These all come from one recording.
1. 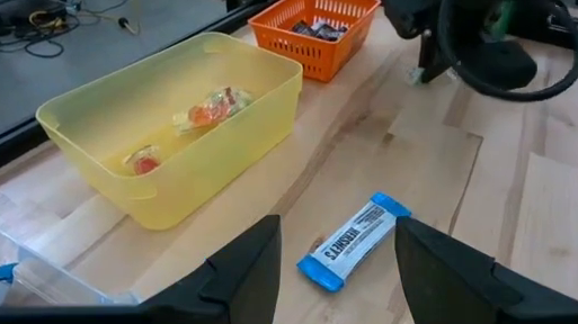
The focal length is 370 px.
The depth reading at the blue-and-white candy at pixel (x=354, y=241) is 0.25 m.
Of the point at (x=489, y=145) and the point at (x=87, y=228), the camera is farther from the point at (x=489, y=145).
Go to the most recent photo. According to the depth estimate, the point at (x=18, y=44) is 2.40 m from the camera.
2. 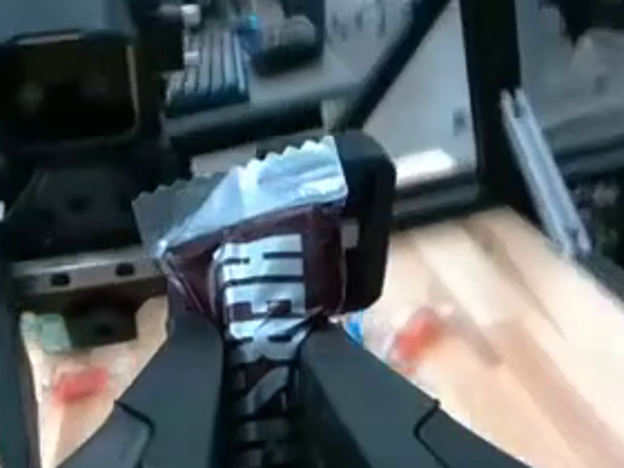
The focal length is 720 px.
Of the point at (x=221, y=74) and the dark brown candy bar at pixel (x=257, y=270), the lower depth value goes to the dark brown candy bar at pixel (x=257, y=270).
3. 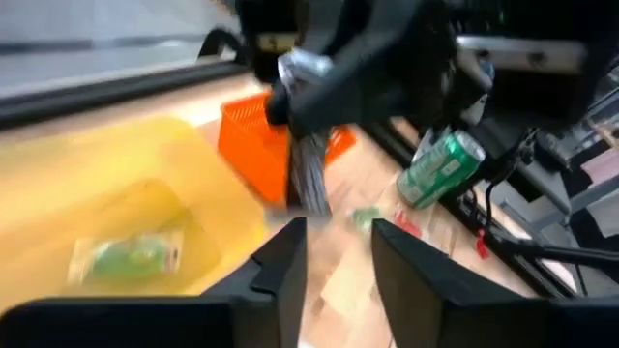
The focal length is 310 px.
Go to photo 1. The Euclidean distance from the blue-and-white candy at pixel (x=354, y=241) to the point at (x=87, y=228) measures 0.20 m.
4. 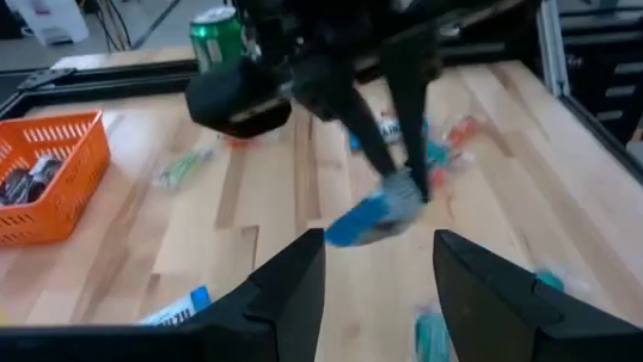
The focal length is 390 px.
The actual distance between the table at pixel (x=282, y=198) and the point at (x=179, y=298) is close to 0.13 m.
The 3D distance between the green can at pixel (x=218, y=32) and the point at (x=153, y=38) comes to 2.93 m.
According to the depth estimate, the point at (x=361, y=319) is 0.28 m from the camera.
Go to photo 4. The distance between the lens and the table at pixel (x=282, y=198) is 0.38 m.
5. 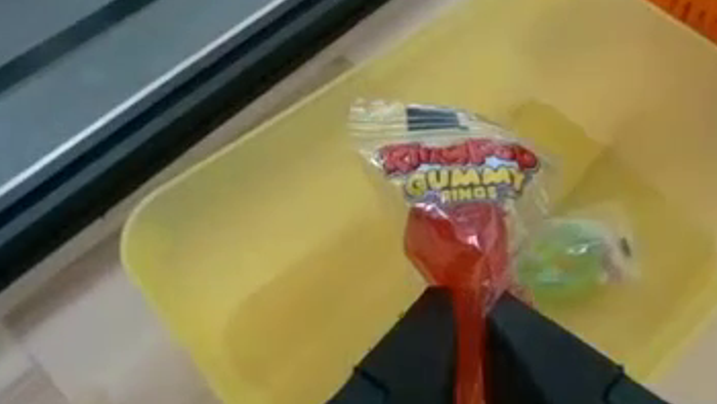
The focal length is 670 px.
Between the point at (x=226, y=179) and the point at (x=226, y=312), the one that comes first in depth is the point at (x=226, y=179).
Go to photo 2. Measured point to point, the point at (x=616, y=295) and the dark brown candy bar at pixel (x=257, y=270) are 0.49 m apart.
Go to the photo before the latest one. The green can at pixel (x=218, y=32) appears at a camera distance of 0.44 m.
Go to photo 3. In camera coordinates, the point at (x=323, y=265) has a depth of 0.32 m.
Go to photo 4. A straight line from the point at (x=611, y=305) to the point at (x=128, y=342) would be 0.33 m long.
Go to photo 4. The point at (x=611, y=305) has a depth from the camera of 0.26 m.
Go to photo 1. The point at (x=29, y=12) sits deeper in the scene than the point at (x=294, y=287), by 2.35 m.
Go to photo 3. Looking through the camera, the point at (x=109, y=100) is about 0.30 m away.
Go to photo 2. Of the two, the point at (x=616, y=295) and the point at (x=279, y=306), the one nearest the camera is the point at (x=279, y=306).
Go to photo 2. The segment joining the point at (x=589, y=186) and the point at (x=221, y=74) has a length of 0.53 m.
